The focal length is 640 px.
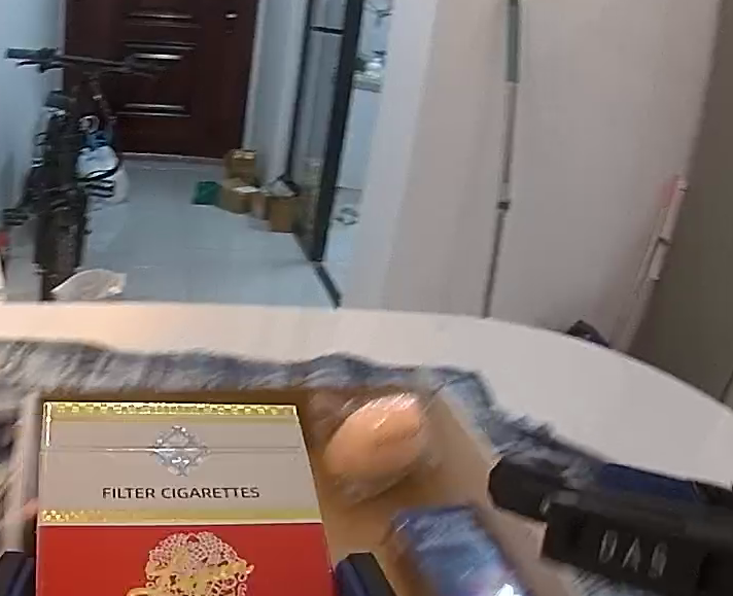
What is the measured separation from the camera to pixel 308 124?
9.594ft

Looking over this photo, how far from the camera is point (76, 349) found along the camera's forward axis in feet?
1.334

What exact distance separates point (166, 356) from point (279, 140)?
3.067m

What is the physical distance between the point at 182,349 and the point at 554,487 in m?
0.316

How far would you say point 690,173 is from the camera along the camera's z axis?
1.812 metres

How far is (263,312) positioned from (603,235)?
1.540 meters

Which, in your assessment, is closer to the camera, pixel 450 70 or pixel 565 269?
pixel 450 70

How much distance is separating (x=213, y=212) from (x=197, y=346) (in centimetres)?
280.8

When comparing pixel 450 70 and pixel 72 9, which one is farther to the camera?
pixel 72 9

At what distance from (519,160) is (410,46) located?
0.401 m

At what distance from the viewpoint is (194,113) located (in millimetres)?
3928

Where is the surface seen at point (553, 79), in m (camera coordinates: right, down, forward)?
(0.524, -0.582, 1.578)

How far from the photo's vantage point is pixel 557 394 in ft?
1.734

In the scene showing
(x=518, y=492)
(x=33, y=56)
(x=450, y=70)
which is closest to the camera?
(x=518, y=492)

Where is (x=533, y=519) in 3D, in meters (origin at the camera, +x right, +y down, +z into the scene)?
(0.061, 0.072, 0.205)

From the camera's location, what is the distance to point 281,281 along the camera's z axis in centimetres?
252.3

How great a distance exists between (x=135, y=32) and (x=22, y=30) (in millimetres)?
1288

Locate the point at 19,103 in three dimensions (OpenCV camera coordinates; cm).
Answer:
(-150.4, -95.3, 248.4)

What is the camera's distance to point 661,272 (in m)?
1.916

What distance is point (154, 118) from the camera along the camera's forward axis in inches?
151.81

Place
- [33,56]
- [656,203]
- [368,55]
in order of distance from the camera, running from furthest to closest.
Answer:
[368,55] → [656,203] → [33,56]

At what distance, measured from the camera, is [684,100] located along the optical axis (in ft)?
5.647

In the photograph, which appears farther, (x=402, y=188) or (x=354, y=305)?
(x=354, y=305)
